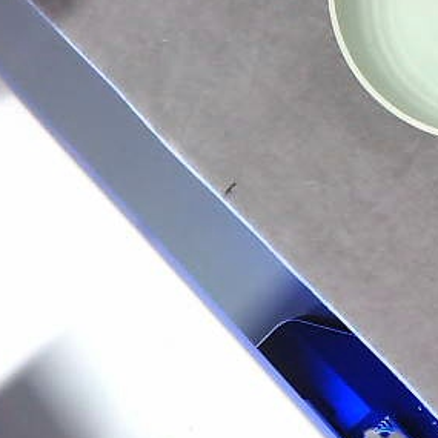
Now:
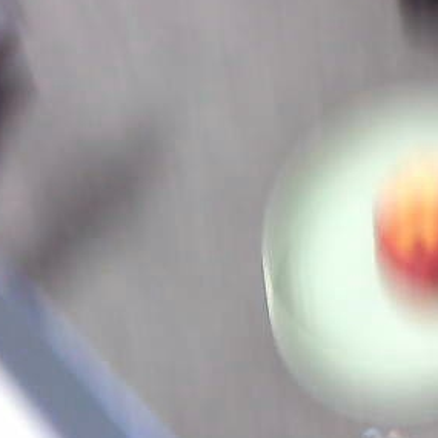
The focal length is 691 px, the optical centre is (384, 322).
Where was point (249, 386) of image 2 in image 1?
[311, 144]
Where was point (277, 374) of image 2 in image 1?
[343, 130]
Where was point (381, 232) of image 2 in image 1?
out of view
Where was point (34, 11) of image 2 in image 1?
out of view
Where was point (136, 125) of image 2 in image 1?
out of view
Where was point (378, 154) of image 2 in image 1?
out of view
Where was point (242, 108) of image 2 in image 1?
out of view
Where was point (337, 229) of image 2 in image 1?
out of view
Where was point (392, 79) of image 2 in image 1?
out of view
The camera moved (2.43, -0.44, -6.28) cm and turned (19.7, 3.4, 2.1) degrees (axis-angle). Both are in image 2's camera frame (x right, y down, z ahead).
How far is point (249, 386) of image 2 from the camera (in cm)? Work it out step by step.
Same point in image 1: (311, 144)
Lens distortion: small
With the camera's turn undone = (311, 144) rotated by (-19.7, -3.4, -2.1) degrees = (269, 389)
Disparity in x = 269 - 249 = 20 px
Pixels from centre = 269 - 384 = -115 px
Depth = (focal length * move right - pixels from centre * move ahead) / disparity = (691 * 2.43 - (-115) * (-6.28)) / 20 = (1679.13 - 722.2) / 20 = 956.93 / 20 = 47.8 cm
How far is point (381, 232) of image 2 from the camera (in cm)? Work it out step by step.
Same point in image 1: out of view, so can't triangulate
Depth by eye ≈ 43.1 cm
